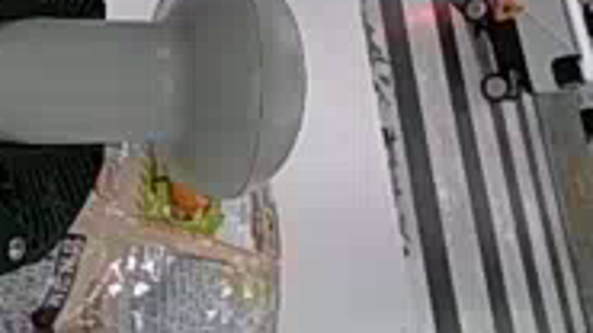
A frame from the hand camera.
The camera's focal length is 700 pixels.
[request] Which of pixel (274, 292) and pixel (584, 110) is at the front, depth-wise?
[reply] pixel (274, 292)
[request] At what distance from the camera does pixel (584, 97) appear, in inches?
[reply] 342.8 inches
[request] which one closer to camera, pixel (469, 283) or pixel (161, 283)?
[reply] pixel (161, 283)
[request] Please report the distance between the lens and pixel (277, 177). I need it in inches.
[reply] 19.7 inches
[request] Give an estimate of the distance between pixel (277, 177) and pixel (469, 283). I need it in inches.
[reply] 120.3 inches
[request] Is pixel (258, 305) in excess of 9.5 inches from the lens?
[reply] yes
